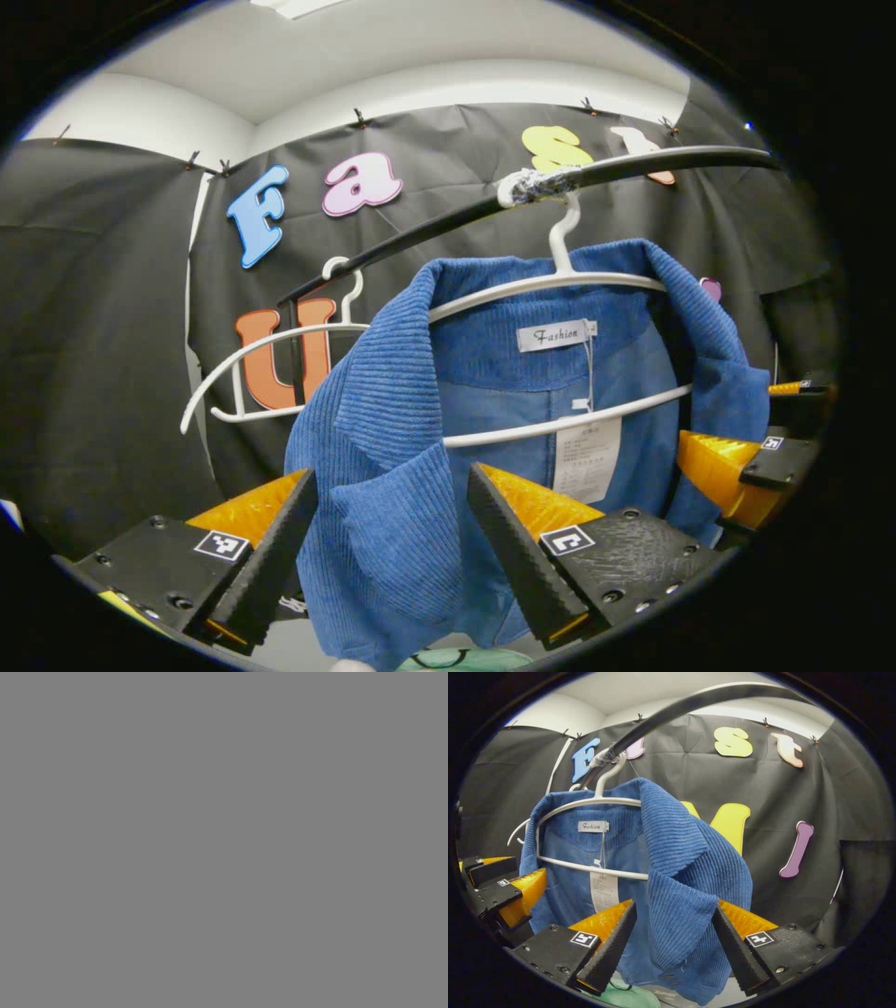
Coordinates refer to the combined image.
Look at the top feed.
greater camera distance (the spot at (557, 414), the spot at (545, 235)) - the spot at (545, 235)
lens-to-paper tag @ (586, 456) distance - 7 inches
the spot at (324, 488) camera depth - 5 inches
